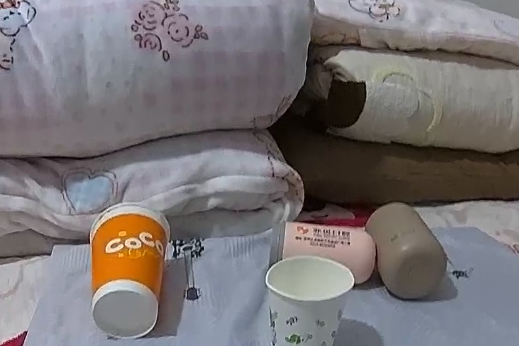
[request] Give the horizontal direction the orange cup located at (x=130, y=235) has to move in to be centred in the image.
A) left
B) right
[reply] B
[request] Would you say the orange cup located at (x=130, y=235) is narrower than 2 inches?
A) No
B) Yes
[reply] A
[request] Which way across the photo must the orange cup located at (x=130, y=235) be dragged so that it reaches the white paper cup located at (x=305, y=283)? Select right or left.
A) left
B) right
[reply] B
